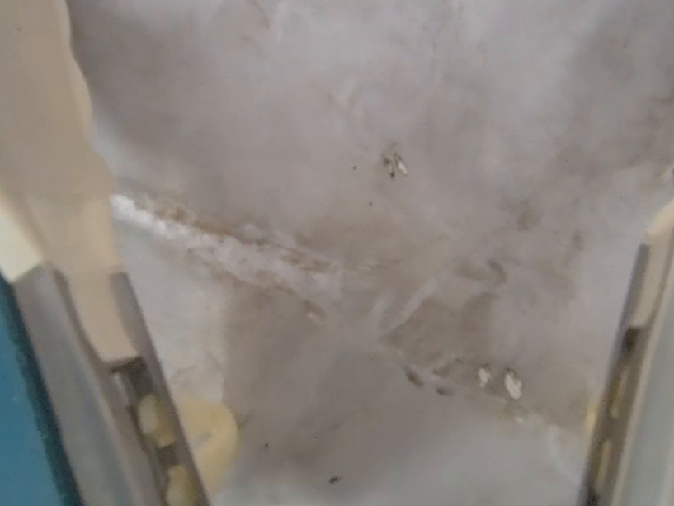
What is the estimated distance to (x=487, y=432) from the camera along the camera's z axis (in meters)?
0.106

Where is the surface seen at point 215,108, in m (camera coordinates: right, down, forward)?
(-0.022, -0.025, 0.110)

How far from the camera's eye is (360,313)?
0.108 meters

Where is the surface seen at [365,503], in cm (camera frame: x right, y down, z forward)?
(0.6, 4.7, 10.9)

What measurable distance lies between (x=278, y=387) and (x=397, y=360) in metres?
0.024

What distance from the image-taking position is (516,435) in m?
0.105

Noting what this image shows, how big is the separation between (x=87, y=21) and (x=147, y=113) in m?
0.019

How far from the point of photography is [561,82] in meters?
0.102

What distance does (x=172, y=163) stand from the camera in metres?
0.112

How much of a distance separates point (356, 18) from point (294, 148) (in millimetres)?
25

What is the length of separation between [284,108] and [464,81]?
0.034 metres

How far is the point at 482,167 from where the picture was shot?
0.104 m

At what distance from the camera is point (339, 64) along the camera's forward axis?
10.7 cm

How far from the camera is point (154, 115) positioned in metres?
0.112

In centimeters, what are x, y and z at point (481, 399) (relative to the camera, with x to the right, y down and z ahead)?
(2.9, 2.7, 10.6)

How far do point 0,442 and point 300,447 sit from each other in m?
0.056

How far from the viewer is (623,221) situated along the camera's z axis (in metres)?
0.101

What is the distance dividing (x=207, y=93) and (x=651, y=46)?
84 millimetres
